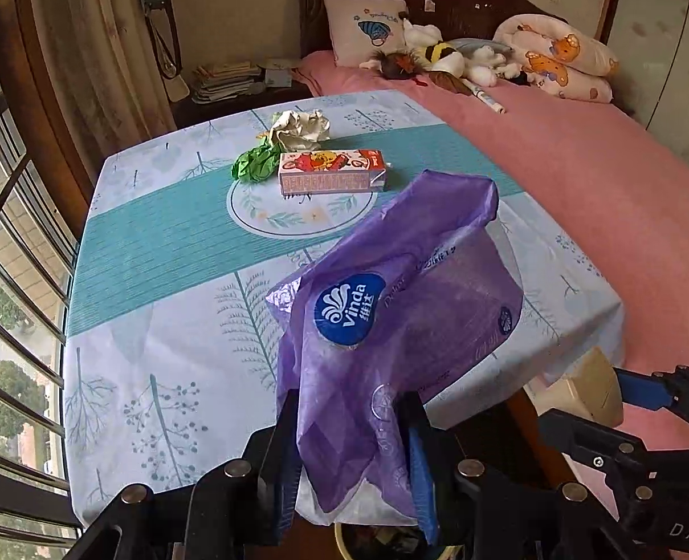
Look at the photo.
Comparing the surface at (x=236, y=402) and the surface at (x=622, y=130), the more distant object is the surface at (x=622, y=130).
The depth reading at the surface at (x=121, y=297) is 36 centimeters.
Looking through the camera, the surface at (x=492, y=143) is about 89 centimeters away.
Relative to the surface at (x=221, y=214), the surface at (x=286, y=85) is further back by 82 centimeters.
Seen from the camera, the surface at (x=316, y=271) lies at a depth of 12 centimeters.
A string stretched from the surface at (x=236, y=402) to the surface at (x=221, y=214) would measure 27 centimeters.
